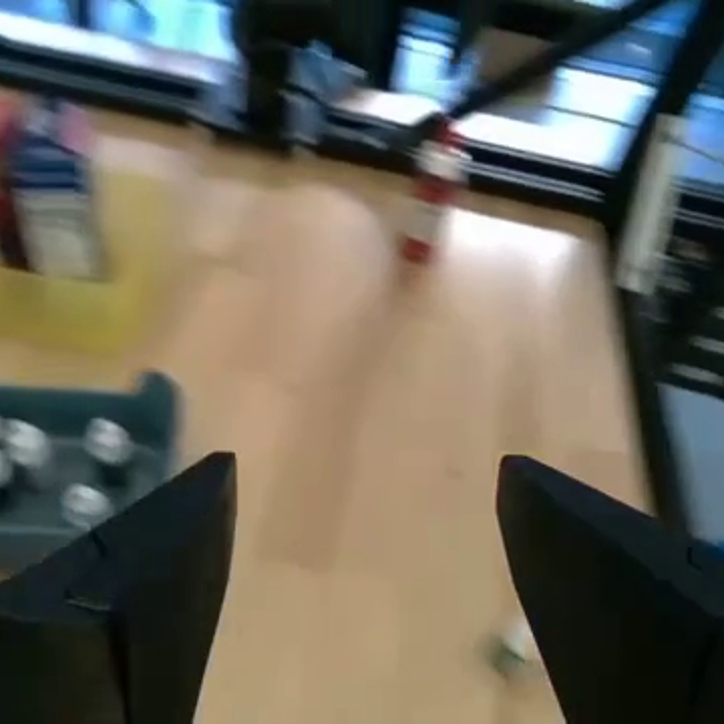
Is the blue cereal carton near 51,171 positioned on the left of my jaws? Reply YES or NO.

YES

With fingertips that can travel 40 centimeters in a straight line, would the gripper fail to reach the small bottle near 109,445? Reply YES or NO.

NO

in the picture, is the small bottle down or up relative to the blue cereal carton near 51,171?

down

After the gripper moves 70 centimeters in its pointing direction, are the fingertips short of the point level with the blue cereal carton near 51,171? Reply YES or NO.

NO

